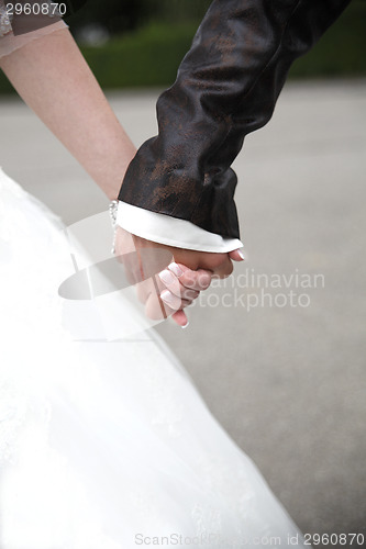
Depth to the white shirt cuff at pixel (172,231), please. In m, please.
0.931 metres
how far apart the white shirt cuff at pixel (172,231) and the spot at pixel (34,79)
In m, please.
0.216 metres
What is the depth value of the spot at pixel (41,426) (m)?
0.895 metres
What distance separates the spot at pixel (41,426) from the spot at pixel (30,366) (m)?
0.059 metres
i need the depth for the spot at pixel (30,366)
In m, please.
0.913 metres
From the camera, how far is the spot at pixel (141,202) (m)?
0.932 metres
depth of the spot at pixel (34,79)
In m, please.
0.978 metres
